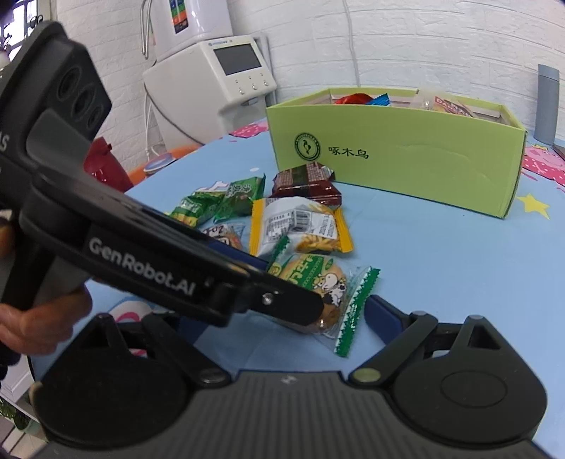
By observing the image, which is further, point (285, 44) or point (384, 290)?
point (285, 44)

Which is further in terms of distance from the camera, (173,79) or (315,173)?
(173,79)

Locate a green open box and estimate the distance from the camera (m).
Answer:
(406, 159), 0.231 m

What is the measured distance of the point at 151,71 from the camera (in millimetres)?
738

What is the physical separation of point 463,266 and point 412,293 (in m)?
0.052

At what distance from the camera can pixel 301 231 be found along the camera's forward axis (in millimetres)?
204

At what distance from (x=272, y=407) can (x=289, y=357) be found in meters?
0.104

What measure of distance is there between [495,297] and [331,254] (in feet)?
0.436

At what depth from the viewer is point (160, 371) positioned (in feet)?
0.169

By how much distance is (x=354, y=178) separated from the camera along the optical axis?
0.281 m

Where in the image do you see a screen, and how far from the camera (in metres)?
[238, 59], 0.659 metres

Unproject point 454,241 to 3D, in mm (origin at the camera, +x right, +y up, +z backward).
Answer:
(136, -6, -190)

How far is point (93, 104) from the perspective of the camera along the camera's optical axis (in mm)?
103

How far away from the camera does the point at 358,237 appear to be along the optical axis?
0.217 m

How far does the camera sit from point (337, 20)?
1.825ft

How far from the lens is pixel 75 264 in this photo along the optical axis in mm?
55

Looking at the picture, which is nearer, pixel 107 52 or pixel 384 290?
pixel 384 290

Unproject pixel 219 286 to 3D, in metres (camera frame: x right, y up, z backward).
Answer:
(-0.021, -0.015, -0.075)

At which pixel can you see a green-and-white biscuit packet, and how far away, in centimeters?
[318, 279], 16.0 centimeters

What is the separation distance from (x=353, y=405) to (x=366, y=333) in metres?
0.108

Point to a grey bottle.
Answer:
(546, 102)
